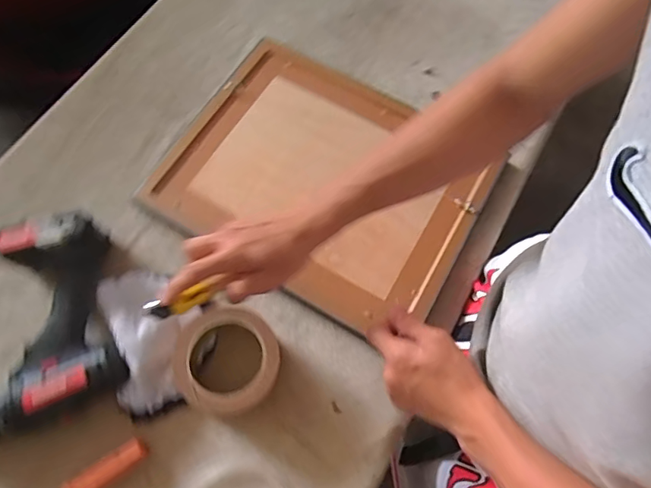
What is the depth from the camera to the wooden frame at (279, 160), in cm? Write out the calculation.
Edge pixels: (196, 117), (453, 267)
Actual size across the line of sight ≈ 38.4 cm
Size in pixels = √((453 - 196)² + (267 - 117)²) = 298 px
Focal length ≈ 480 px
Distance = focal length · actual size / size in pixels = 480 · 38.4 / 298 = 61.9 cm
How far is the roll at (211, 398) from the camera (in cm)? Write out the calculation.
Edge pixels: (225, 305), (225, 417)
Actual size across the line of sight ≈ 11.9 cm
Size in pixels = 417 - 305 = 112 px
Distance = focal length · actual size / size in pixels = 480 · 11.9 / 112 = 51.0 cm
